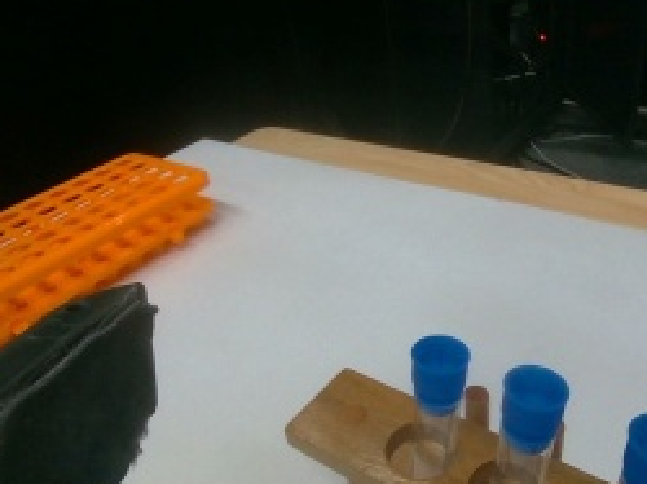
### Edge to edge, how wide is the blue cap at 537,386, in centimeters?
1.4 cm

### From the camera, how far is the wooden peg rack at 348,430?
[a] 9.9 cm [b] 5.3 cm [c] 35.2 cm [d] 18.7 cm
d

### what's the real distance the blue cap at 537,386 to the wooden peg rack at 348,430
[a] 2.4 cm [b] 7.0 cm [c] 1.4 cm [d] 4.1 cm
b

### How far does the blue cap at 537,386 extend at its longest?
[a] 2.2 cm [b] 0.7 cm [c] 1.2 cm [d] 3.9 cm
a

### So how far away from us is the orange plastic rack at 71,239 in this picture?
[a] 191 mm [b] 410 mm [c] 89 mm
b

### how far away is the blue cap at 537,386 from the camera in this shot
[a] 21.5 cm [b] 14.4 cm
b

